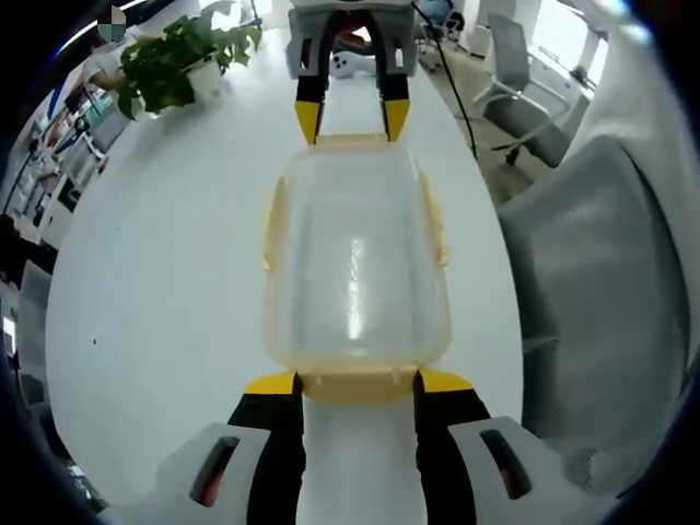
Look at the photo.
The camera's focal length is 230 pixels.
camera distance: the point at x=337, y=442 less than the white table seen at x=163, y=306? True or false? true
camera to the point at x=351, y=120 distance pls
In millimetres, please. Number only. 301
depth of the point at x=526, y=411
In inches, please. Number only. 6.4
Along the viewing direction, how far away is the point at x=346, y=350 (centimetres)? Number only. 17.6
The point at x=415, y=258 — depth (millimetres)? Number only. 205
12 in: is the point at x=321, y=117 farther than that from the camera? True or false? false
